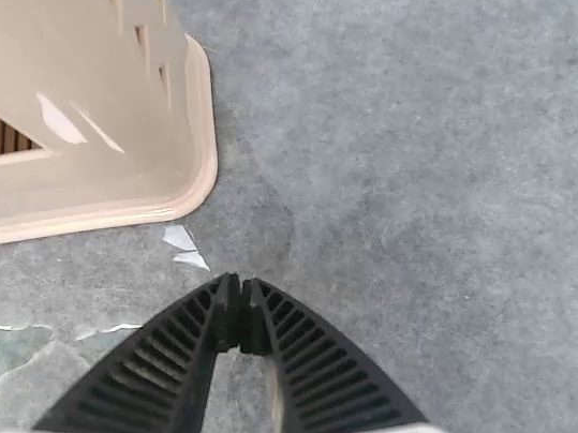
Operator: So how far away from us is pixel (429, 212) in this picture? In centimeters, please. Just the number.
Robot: 15.7
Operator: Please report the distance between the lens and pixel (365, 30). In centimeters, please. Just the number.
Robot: 17.8
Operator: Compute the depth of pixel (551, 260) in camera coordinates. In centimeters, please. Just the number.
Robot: 15.0
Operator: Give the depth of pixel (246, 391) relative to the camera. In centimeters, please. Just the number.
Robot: 14.7
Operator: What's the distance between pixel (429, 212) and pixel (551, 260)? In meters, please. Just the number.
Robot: 0.039
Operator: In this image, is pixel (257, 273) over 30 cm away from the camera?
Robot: No.
